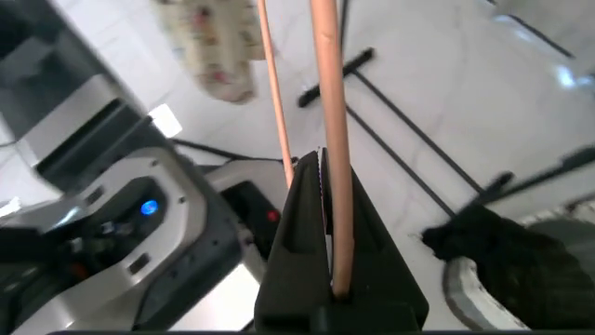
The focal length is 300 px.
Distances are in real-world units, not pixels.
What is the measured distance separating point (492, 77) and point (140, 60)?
4.979ft

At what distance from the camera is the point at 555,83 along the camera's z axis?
3.936ft

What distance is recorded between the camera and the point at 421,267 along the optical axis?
1.013 m

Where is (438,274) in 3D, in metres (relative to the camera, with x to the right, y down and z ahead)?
(0.483, 0.356, 1.003)

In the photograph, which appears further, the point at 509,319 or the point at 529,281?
the point at 529,281

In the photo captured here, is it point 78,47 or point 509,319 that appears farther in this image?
point 509,319

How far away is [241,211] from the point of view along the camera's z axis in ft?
2.797

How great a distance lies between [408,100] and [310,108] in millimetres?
403

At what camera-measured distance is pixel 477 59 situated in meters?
1.260

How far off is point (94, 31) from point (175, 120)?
662 millimetres

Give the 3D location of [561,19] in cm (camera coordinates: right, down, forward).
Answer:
(105.8, -59.5, 117.3)

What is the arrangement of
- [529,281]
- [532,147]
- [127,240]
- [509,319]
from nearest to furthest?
1. [127,240]
2. [509,319]
3. [529,281]
4. [532,147]

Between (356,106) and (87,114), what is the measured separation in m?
1.010

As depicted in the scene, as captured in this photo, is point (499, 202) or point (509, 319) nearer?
point (509, 319)

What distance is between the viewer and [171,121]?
48.70 inches

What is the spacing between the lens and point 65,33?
421 mm

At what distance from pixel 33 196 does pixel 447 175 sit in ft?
5.123

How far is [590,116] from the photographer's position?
1147mm

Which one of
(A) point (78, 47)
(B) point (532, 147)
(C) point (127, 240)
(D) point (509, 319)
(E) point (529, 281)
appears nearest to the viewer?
(C) point (127, 240)

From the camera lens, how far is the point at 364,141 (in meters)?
1.172

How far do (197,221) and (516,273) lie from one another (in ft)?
3.526

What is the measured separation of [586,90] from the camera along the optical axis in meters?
1.180

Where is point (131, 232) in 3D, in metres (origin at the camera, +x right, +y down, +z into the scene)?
(-0.195, 0.076, 0.358)
